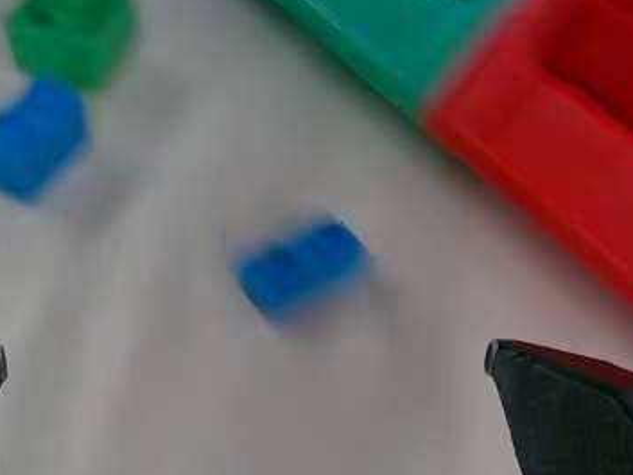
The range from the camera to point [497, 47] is 20.9 cm.
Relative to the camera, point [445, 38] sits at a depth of 22.3 cm.
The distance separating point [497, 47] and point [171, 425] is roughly 13.6 cm.
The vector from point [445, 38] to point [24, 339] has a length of 15.0 cm.
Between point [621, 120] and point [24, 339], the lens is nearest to point [24, 339].
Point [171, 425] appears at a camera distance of 16.7 cm.
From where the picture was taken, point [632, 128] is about 20.6 cm away.
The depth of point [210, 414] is 17.0 cm.
